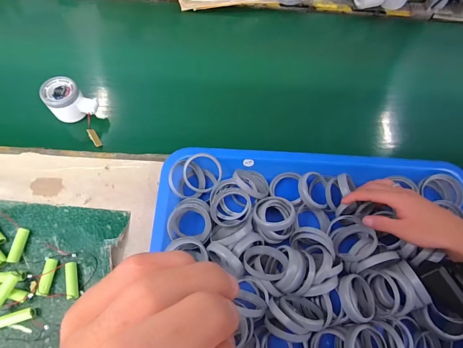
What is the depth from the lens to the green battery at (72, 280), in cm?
40.1
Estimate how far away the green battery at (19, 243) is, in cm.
41.6
